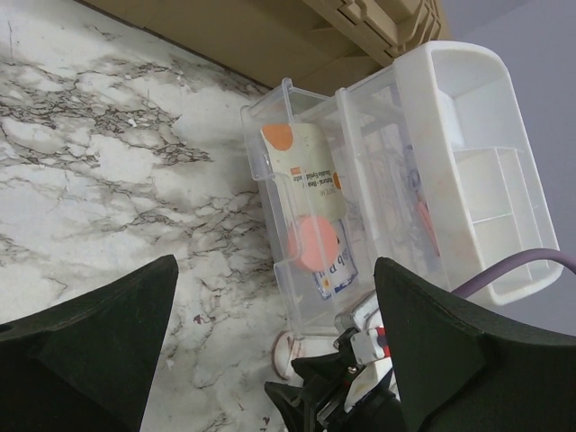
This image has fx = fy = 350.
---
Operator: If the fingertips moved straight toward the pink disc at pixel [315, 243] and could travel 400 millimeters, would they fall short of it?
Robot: Nope
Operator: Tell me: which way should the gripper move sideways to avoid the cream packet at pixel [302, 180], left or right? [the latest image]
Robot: left
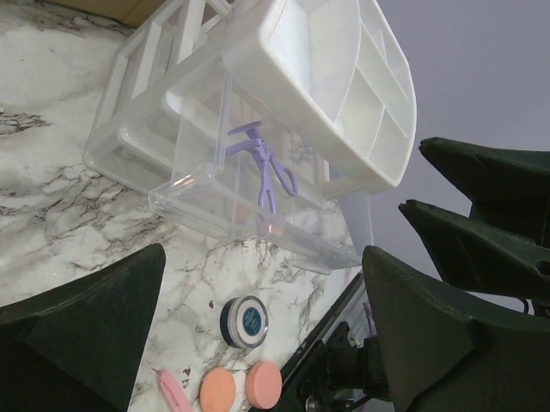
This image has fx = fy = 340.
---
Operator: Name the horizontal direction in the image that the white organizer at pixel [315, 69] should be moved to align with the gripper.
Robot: left
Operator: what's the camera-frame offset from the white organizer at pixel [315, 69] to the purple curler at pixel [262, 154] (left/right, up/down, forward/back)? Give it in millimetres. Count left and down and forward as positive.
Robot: +48, +81, -13
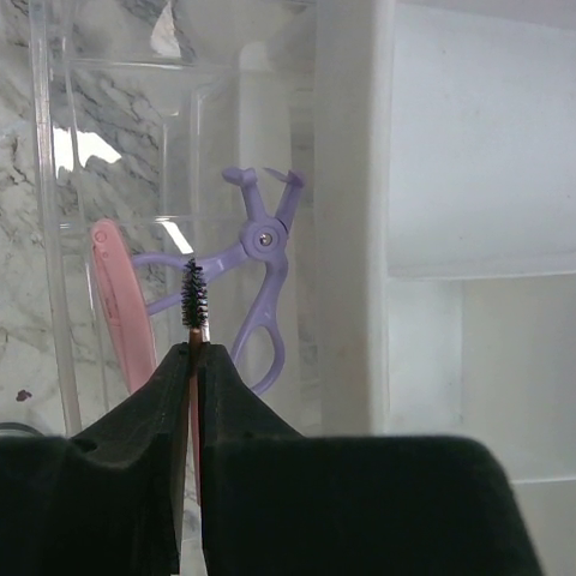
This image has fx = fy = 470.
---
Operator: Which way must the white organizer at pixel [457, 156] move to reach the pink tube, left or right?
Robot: left
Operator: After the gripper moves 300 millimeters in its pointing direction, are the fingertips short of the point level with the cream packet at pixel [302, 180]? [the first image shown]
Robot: Nope
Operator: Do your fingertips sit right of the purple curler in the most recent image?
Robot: Nope
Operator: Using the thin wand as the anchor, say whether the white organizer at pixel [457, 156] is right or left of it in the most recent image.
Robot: right
